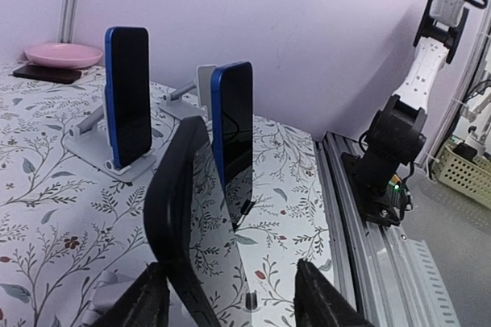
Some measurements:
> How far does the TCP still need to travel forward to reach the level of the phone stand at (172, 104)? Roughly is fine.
40 cm
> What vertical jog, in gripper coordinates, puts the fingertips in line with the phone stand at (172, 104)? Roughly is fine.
7 cm down
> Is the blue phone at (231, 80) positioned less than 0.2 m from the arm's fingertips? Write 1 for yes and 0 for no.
1
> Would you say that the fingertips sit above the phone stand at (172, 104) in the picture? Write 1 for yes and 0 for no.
0
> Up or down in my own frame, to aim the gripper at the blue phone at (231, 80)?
up
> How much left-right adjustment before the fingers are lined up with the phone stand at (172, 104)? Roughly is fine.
11 cm to the left
